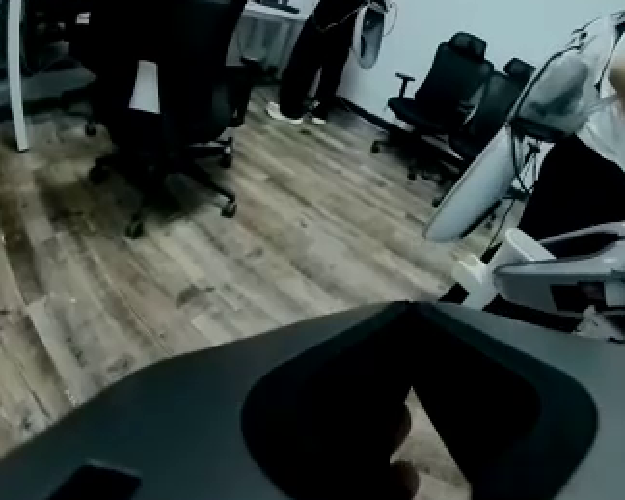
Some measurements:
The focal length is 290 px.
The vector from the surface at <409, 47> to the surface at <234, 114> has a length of 1.85 metres.
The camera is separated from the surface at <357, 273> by 1.29 metres.
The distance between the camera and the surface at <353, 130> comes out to 2.43 metres.
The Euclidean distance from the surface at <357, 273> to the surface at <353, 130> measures 1.62 metres.
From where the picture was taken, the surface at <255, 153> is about 1.76 metres away.
